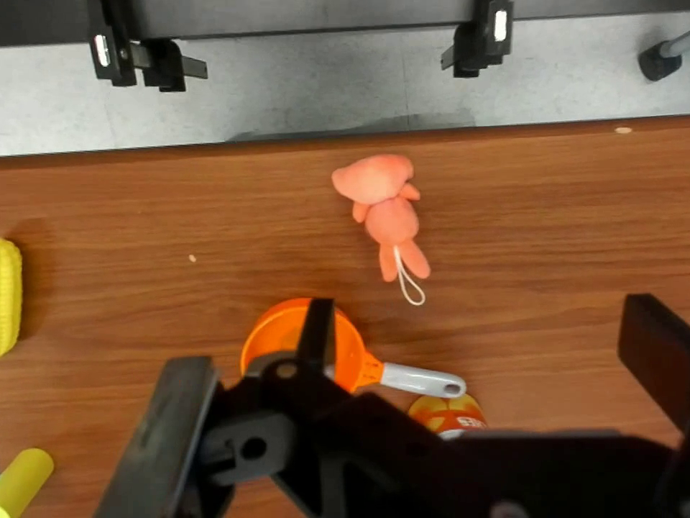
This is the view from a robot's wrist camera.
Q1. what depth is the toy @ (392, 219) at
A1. Close to 341 millimetres.

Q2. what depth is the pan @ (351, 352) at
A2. Close to 393 millimetres.

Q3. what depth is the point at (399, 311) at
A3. Close to 401 millimetres.

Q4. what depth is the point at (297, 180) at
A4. Close to 376 millimetres.

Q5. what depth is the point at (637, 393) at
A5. Close to 413 millimetres.

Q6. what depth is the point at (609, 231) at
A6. Close to 374 millimetres.

